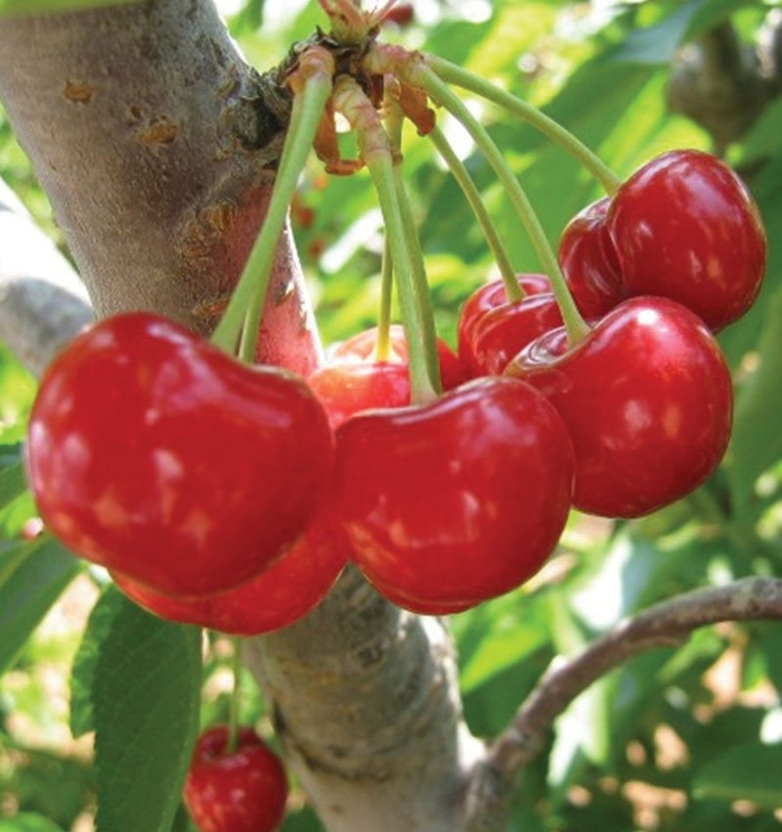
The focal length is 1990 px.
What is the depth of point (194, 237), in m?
0.209
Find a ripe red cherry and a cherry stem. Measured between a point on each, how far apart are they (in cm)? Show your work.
Ripe red cherry: pixel (174, 456), depth ≈ 16.8 cm
Cherry stem: pixel (393, 225), depth ≈ 18.8 cm
Gap across the image ≈ 2.8 cm
Depth gap = 18.8 − 16.8 = 2.0 cm
Straight-line distance = √(gap across the image² + depth gap²) = √(2.8² + 2.0²) = 3.4 cm
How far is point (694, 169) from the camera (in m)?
0.208
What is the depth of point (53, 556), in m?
0.281
